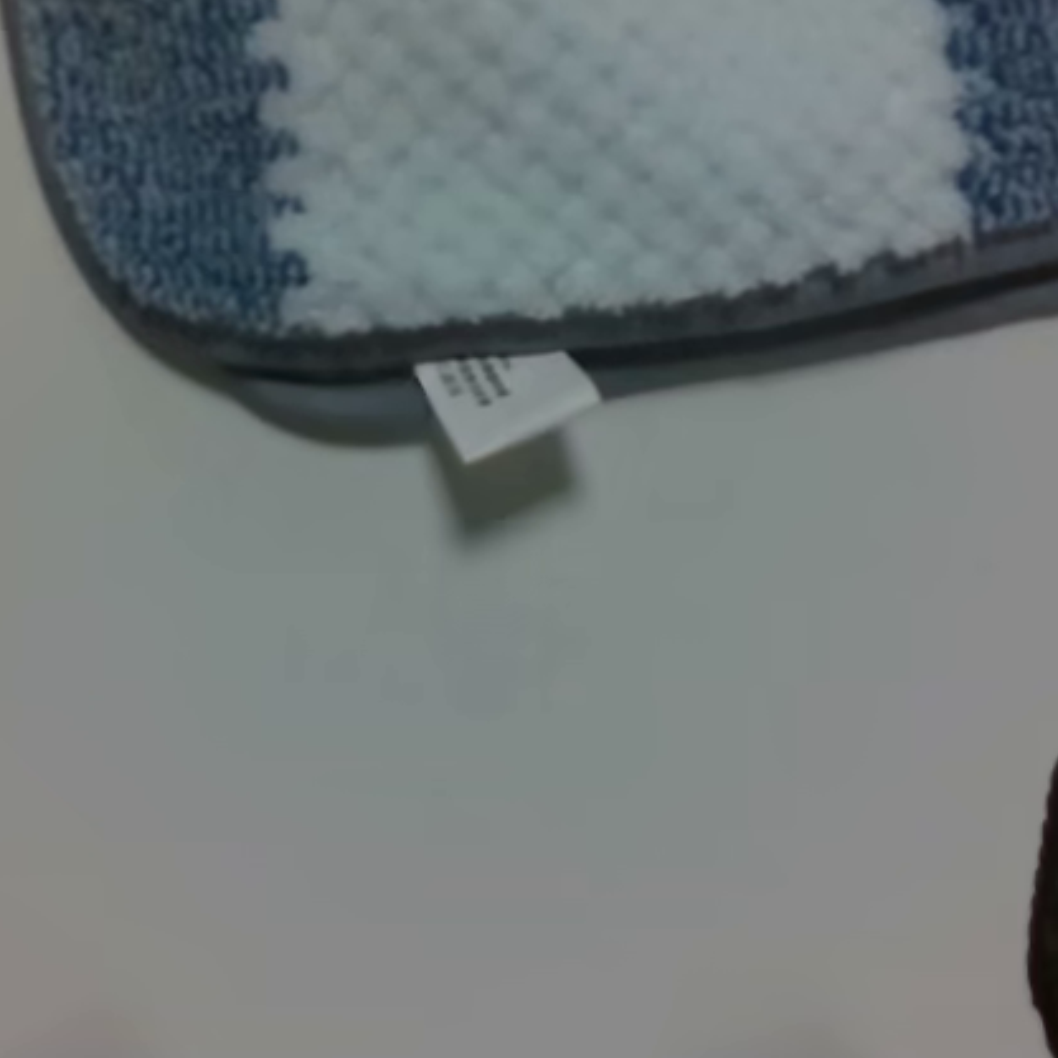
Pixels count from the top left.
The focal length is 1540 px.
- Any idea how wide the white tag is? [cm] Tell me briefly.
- Close to 2.0 cm.
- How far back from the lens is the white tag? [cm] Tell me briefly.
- Close to 20.5 cm.
